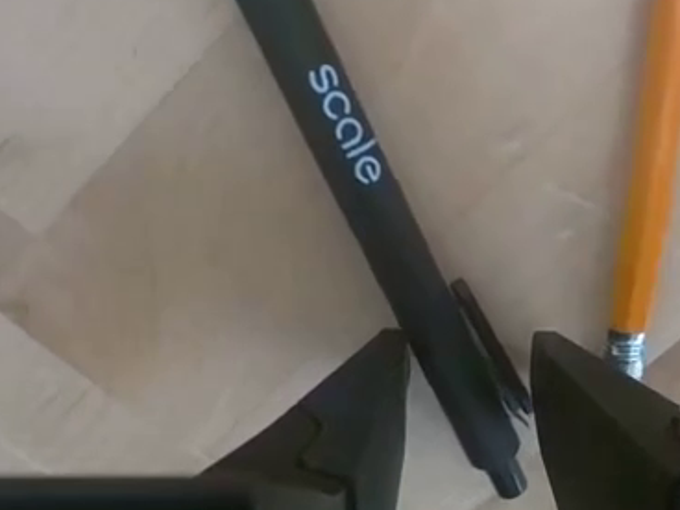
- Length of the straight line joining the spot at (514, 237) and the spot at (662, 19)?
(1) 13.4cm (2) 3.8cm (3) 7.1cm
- 2
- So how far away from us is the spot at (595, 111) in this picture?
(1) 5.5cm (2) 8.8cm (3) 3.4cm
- 2
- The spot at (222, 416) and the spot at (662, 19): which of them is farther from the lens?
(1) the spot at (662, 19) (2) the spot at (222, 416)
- 2
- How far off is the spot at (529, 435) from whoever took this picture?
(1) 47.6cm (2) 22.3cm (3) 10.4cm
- 3
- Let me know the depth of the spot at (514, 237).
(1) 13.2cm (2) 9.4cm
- 2
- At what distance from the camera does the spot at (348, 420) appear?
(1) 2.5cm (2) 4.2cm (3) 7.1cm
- 3
